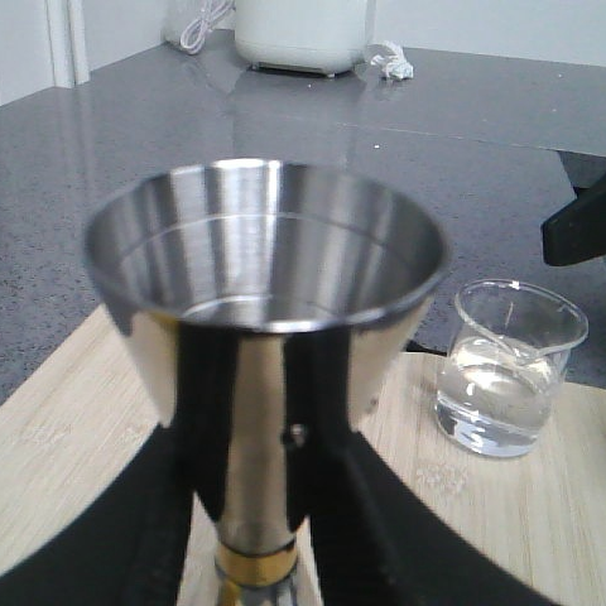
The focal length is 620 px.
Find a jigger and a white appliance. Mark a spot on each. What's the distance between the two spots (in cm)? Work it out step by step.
Jigger: pixel (265, 366), depth ≈ 6.7 cm
White appliance: pixel (303, 32), depth ≈ 92.9 cm
Difference across the image ≈ 38.0 cm
Depth difference = 92.9 - 6.7 = 86.2 cm
Straight-line distance = √(difference across the image² + depth difference²) = √(38.0² + 86.2²) = 94.2 cm
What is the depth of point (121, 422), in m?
0.27
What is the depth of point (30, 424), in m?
0.27
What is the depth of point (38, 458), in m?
0.25
